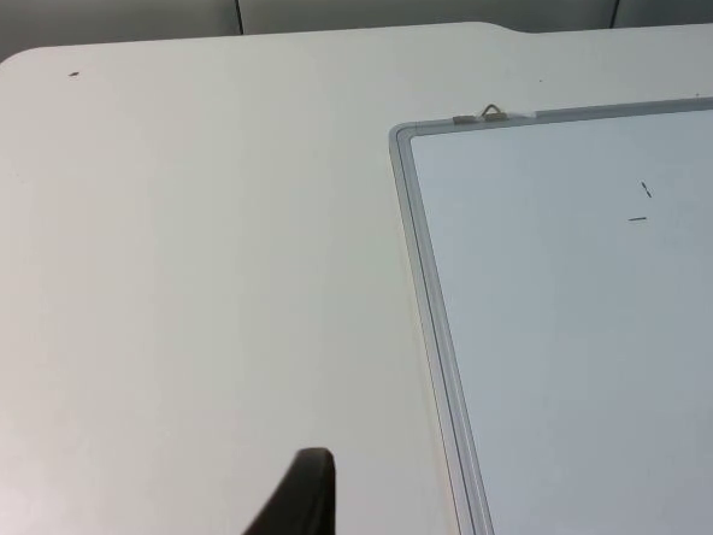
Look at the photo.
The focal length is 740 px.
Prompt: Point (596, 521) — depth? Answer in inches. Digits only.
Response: 15.4

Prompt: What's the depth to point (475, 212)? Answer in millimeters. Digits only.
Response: 558

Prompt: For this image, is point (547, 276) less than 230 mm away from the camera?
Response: no

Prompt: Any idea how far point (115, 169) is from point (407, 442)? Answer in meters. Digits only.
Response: 0.349

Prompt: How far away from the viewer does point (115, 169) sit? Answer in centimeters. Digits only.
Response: 62.0

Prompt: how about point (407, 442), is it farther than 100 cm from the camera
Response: no

